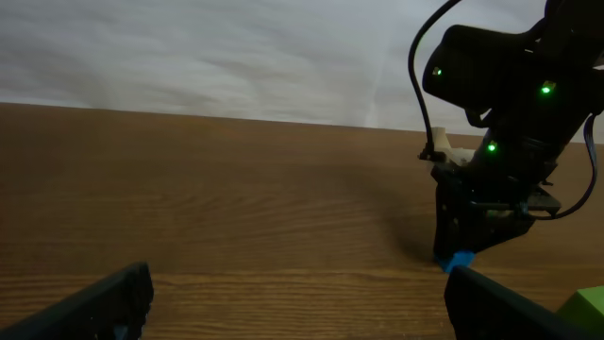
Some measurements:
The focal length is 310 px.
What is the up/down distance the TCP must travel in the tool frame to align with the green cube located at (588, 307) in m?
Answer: down 0.107 m
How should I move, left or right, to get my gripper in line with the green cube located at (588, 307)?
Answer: right
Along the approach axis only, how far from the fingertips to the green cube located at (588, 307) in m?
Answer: 0.091 m
